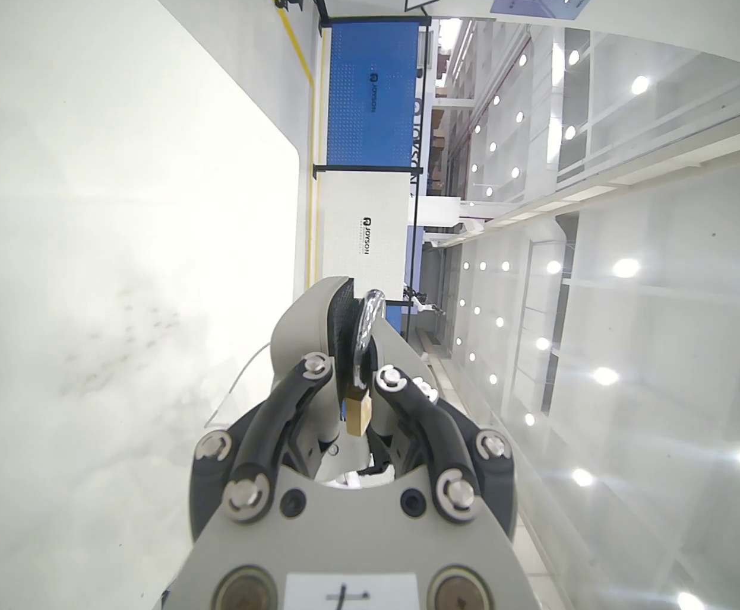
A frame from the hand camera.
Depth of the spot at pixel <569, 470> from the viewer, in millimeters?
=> The spot at pixel <569, 470> sits about 4589 mm away.
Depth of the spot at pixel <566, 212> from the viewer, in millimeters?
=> The spot at pixel <566, 212> sits about 4829 mm away.
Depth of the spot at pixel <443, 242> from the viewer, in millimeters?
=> The spot at pixel <443, 242> sits about 7839 mm away.
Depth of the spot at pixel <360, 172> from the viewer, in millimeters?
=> The spot at pixel <360, 172> sits about 2995 mm away.
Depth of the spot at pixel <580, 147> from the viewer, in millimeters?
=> The spot at pixel <580, 147> sits about 4243 mm away.
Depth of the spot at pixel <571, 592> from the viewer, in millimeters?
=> The spot at pixel <571, 592> sits about 4217 mm away.
